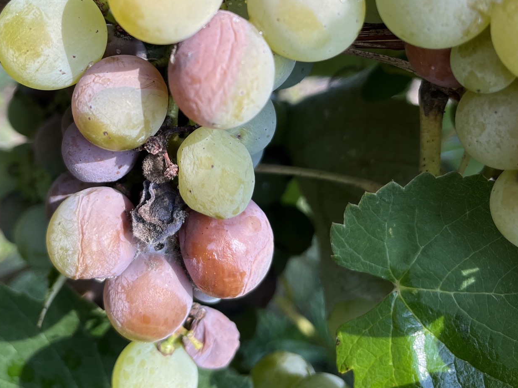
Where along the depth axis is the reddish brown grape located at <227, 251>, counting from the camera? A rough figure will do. 15 centimetres
